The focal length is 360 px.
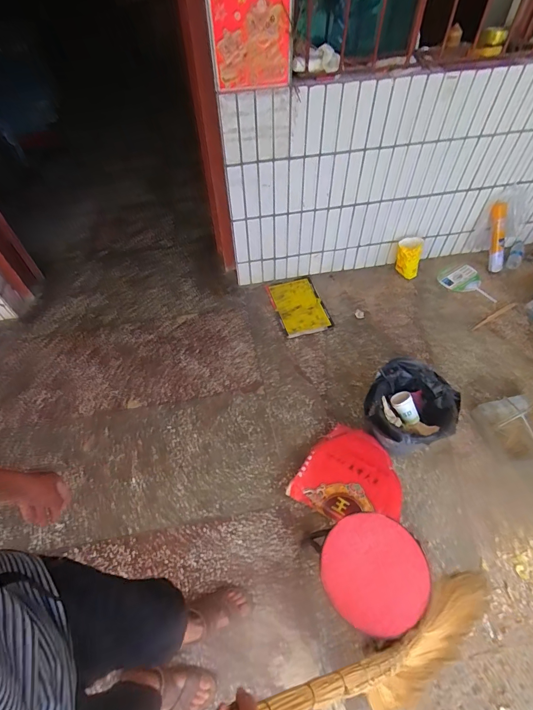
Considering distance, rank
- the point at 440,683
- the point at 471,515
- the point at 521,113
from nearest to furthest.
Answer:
the point at 440,683
the point at 471,515
the point at 521,113

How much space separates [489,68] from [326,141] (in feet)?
2.005

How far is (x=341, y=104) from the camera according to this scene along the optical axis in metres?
1.296

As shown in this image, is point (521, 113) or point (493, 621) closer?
point (493, 621)

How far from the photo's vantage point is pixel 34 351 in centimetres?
174.6

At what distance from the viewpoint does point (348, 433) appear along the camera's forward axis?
1.378 meters

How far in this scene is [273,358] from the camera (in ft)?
5.585

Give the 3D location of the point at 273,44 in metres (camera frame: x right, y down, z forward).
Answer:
(0.020, -0.953, 1.095)

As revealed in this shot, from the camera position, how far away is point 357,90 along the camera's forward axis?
50.17 inches

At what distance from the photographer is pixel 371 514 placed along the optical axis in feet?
3.405

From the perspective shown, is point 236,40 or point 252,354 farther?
point 252,354

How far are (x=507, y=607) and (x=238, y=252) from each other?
5.651 ft

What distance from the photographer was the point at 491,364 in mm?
1640

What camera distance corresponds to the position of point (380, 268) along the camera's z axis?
2034 millimetres

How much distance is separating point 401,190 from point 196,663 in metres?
1.960

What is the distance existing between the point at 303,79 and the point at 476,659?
1.893m

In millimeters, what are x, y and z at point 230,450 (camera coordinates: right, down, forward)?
(-145, 382, 1435)

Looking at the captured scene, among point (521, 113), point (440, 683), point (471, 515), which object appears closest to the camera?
point (440, 683)

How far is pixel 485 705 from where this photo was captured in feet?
3.300

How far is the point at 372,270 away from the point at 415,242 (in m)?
0.280

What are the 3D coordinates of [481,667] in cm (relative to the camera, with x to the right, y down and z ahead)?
(62.5, 91.0, 104.9)

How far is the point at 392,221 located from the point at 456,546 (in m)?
1.455

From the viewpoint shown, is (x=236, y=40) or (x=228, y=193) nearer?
(x=236, y=40)
